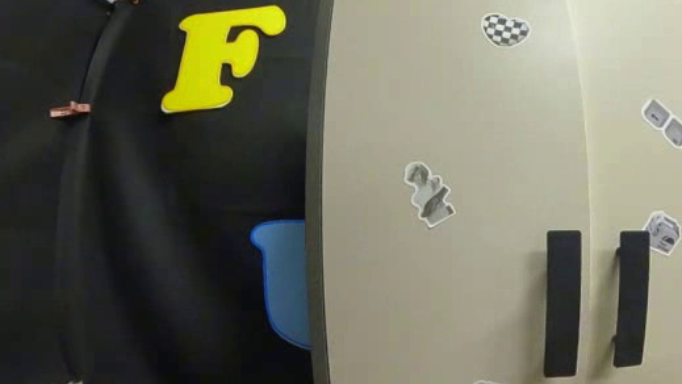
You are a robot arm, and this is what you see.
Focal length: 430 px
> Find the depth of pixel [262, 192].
Around 909 mm.
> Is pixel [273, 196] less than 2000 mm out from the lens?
Yes.
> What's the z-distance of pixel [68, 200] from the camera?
Around 852 mm.
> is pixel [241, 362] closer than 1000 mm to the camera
Yes.
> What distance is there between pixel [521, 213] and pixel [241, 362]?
Around 752 mm.
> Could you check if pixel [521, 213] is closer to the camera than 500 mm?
Yes.
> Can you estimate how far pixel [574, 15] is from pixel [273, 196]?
Around 700 mm.
